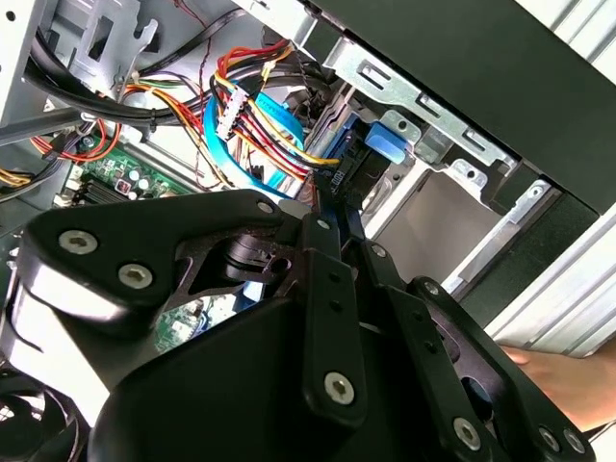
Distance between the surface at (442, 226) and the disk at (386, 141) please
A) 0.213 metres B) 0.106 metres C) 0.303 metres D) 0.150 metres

B

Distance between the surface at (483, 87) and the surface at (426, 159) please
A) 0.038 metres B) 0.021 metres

A

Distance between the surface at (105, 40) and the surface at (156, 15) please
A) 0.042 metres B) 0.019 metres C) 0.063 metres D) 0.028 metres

C

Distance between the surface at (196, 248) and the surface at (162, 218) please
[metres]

0.011 metres

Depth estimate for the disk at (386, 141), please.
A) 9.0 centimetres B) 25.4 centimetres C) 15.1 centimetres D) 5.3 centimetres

C

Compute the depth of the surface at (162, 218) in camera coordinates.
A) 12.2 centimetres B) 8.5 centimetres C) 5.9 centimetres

B

